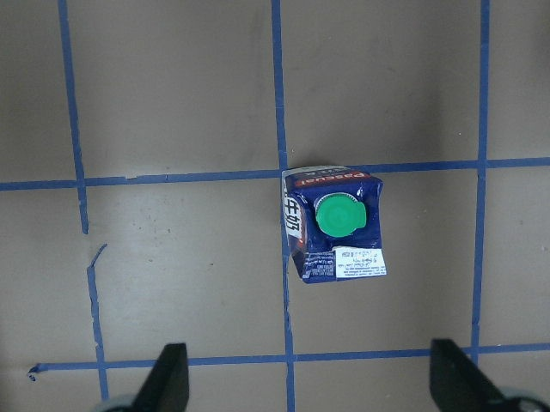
<question>how far is it the tape lines at pixel (277, 86) to the spot at (177, 264)</question>
<answer>24.9 cm</answer>
<question>What's the z-distance of the spot at (108, 71) from the camera?</question>
<answer>46.5 cm</answer>
<question>Distance of the tape lines at pixel (277, 86) from the lens?</question>
<answer>46.7 cm</answer>
<question>Estimate the camera's range to the spot at (94, 87).</question>
<answer>46.7 cm</answer>
<question>Can you tell how far the spot at (211, 51) is from the camera?</question>
<answer>46.1 cm</answer>
